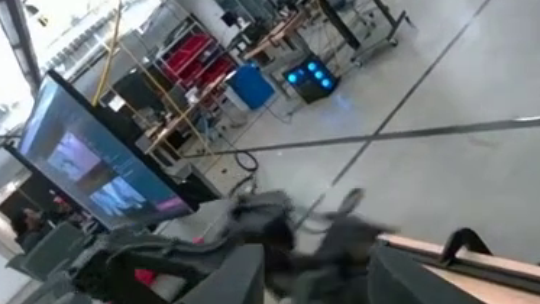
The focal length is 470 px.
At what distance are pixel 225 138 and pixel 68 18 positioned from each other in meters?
2.211

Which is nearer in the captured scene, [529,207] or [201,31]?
[529,207]

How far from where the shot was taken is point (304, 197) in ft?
12.369

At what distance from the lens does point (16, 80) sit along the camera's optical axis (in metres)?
4.768

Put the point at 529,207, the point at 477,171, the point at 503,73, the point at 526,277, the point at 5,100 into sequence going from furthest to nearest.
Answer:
the point at 5,100
the point at 503,73
the point at 477,171
the point at 529,207
the point at 526,277

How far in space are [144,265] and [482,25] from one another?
4084 millimetres

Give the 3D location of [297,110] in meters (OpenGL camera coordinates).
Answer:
(0.338, 0.494, -5.828)

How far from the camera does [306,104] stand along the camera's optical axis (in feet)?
19.046

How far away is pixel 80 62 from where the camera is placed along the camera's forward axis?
17.123 feet

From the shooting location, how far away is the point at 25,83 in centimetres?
485.0

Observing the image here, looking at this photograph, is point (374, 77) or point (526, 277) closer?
point (526, 277)

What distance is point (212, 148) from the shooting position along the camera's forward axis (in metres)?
5.978

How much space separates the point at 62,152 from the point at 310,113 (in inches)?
168.08

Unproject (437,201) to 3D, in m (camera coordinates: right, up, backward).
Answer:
(0.909, -0.272, -2.534)

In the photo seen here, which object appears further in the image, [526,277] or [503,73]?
[503,73]

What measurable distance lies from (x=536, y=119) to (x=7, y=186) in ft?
16.223

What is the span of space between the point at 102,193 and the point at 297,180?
2894mm

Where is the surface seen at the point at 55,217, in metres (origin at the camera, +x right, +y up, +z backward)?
(-2.216, -0.686, -4.867)

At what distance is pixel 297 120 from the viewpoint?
5511 millimetres

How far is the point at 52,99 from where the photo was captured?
105.4cm

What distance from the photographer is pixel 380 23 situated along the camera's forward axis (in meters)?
5.659

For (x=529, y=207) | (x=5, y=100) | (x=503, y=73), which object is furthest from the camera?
(x=5, y=100)

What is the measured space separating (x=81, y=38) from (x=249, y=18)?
191.6 cm
